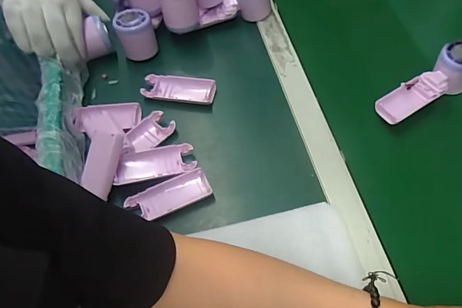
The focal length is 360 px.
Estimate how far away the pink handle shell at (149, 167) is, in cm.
47.0
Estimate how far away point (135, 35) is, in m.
0.537
